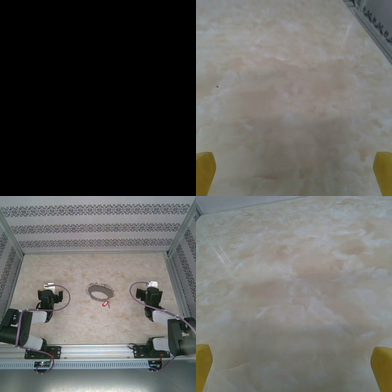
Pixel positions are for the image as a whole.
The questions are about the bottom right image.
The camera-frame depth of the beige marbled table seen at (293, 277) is 8.7 inches.
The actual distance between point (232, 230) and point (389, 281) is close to 12.3 inches.
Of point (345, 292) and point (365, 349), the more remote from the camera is point (345, 292).
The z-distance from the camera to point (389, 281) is 7.5 inches.
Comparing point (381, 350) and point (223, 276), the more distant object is point (223, 276).
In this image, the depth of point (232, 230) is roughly 13.4 inches.
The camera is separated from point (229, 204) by 17.1 inches.
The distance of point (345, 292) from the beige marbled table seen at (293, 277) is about 2.8 inches.
